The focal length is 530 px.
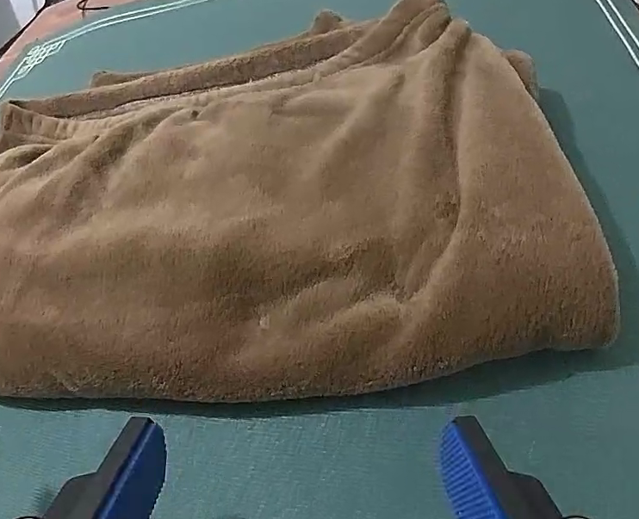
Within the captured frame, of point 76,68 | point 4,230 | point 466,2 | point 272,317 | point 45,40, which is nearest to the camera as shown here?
point 272,317

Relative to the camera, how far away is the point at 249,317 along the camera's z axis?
9.62 inches

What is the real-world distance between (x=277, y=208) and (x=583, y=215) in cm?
14.7

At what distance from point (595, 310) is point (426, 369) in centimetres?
8.0

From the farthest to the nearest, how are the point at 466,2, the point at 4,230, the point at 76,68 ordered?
the point at 76,68, the point at 466,2, the point at 4,230

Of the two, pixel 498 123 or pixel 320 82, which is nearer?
pixel 498 123

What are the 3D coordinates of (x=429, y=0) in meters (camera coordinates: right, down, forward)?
(0.076, -0.179, 0.330)

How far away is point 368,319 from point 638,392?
0.134 m

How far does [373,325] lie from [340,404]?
4.0 cm

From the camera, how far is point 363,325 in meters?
0.229

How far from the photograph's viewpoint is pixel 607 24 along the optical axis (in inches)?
15.31

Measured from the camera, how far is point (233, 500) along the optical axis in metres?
0.216

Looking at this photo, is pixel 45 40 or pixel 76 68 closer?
pixel 76 68

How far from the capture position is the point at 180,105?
36.0 centimetres

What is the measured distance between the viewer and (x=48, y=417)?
0.260m

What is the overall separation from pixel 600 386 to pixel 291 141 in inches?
8.08

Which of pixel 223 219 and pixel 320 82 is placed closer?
pixel 223 219

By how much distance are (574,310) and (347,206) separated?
11.8cm

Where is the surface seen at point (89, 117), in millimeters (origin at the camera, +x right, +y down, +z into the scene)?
(-192, -122, 408)

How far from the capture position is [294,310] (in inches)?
9.50

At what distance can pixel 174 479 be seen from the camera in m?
0.226

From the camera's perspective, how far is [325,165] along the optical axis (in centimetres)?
27.7

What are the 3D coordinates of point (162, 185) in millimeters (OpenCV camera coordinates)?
(-88, -42, 289)
